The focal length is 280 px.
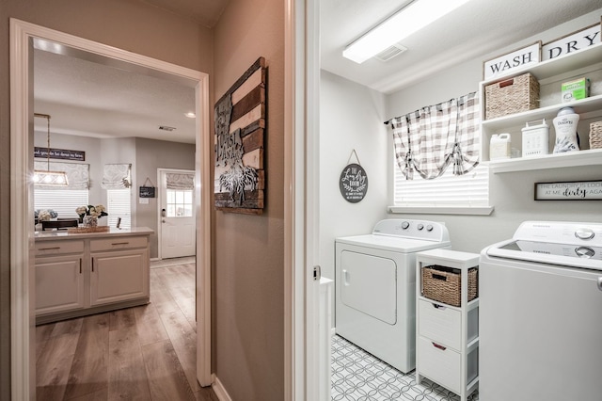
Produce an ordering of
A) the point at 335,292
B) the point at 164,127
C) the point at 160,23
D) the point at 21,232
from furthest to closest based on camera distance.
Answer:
the point at 164,127, the point at 335,292, the point at 160,23, the point at 21,232

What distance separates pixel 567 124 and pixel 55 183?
19.0ft

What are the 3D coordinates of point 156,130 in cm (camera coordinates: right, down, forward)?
(-269, -131, 516)

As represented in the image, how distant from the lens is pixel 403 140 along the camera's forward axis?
2.92 meters

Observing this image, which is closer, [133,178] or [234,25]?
[234,25]

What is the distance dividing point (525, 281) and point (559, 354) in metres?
0.33

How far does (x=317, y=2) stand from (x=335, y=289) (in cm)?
229

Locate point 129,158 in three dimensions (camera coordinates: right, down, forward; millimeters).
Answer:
(-3507, -855, 5648)

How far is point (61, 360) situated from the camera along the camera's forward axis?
7.26 feet

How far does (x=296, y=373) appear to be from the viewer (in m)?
1.05

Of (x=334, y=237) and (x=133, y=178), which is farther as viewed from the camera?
(x=133, y=178)

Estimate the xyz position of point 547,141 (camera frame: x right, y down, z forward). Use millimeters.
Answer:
(1638, -390, 1834)

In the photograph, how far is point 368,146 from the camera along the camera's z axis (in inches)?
116

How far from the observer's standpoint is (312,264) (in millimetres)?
1096

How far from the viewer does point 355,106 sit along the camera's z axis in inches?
113

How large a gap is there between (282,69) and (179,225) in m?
5.88

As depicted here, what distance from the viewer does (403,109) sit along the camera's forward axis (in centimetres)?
296

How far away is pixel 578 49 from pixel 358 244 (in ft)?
6.39

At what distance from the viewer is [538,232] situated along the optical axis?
1720mm

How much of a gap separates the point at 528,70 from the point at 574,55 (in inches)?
8.9

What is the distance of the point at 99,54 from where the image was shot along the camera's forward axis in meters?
1.55

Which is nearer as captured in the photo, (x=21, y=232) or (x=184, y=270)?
(x=21, y=232)

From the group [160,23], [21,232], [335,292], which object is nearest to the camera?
[21,232]
